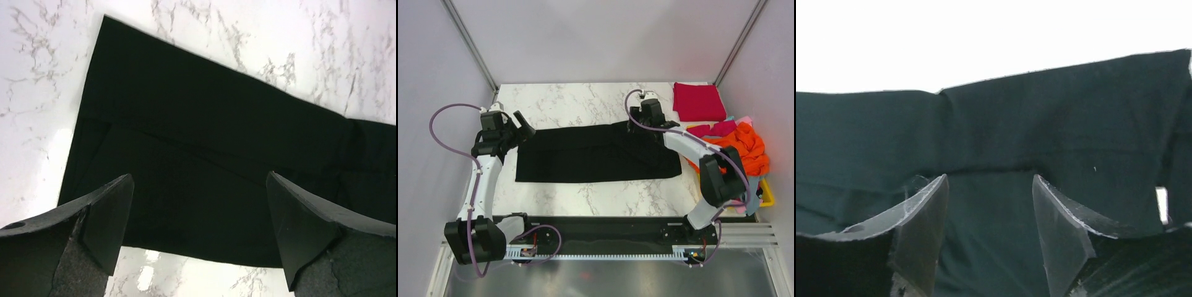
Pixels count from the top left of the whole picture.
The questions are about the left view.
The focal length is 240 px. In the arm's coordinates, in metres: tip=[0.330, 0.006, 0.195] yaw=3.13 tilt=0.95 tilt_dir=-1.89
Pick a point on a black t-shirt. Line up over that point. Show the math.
Black t-shirt: at (217, 154)
Spot straight below the gripper: (146, 165)
Gap right in the picture ≈ 0.098 m
Gap up in the picture ≈ 0.012 m
Picture right, in the arm's axes = (cos(yaw), sin(yaw)) = (cos(3.13), sin(3.13)) = (-1.000, 0.012)
Picture up, in the arm's axes = (-sin(yaw), cos(yaw)) = (-0.012, -1.000)
Move = gap right · picture right + gap up · picture up = 0.098 · (-1.000, 0.012) + 0.012 · (-0.012, -1.000) = (-0.098, -0.011) m
New position = tip + move = (0.330, 0.006) + (-0.098, -0.011) = (0.232, -0.005) m
Distance to move = √((-0.098)² + (-0.011)²) = 0.099 m
Lined up already (within 0.02 m)? 0.099 ≥ 0.02, so no
